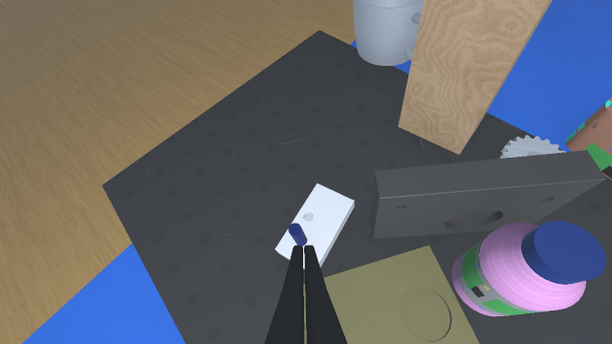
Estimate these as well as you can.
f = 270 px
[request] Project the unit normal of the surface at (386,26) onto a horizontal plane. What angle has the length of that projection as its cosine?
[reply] ~2 degrees.
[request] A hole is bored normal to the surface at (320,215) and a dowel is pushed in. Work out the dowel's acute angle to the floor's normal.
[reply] ~0 degrees.
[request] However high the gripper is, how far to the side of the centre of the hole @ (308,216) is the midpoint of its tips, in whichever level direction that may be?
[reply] ~4.9 centimeters.
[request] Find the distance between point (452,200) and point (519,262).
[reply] ~5.0 centimeters.
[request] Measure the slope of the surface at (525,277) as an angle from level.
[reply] ~59 degrees.
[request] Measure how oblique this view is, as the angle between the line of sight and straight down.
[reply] ~32 degrees.
